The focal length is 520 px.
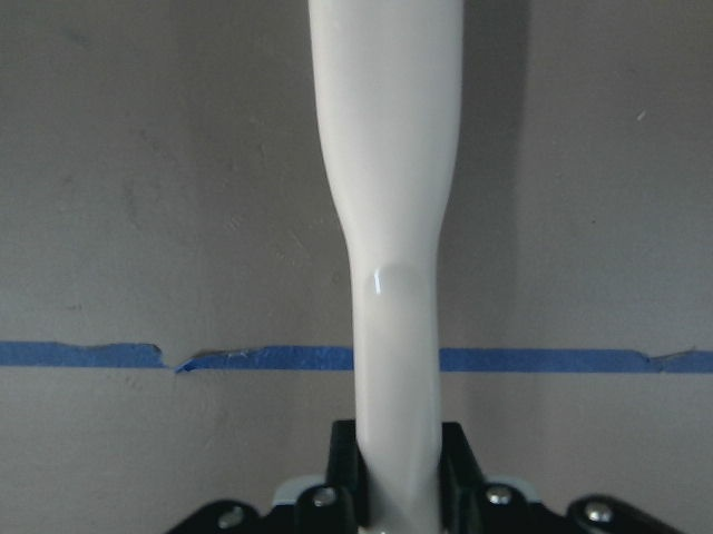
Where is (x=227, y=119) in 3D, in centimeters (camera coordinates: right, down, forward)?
(-4.5, -5.2, 18.1)

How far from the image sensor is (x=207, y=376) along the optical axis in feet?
0.65

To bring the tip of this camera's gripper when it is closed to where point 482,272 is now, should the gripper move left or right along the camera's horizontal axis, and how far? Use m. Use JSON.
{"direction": "right", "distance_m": 0.035}

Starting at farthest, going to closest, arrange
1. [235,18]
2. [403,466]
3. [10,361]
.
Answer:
[10,361], [235,18], [403,466]

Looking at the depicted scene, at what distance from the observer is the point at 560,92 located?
184 mm

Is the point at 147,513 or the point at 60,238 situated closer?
the point at 60,238

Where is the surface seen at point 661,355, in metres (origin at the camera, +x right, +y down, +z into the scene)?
(0.121, 0.035, 0.205)

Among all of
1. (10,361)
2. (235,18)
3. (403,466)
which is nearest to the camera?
(403,466)

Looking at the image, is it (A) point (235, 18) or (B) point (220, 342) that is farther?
(B) point (220, 342)

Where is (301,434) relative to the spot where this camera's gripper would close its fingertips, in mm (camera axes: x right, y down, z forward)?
(-35, 8, 45)

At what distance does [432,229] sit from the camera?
0.15m

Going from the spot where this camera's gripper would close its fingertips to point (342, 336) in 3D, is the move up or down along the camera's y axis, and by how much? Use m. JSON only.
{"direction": "up", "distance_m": 0.032}

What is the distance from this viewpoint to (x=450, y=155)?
0.16 m

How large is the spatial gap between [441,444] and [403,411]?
1.6 centimetres

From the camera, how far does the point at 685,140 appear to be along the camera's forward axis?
189mm

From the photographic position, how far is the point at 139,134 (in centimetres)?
18.0

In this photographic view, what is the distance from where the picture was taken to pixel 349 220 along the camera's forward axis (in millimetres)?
154

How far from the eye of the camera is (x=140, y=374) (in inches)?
7.78

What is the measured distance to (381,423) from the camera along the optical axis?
0.463 feet

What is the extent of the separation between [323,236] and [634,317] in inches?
4.92

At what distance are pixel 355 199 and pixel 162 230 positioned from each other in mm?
79

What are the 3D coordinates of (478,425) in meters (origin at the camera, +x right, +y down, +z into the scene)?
(0.048, 0.063, 0.208)

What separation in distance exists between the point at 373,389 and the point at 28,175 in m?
0.14

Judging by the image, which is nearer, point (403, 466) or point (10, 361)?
point (403, 466)

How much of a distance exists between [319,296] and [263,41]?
9.2cm

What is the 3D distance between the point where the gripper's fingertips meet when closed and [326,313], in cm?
5.9

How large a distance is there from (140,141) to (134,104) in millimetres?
13
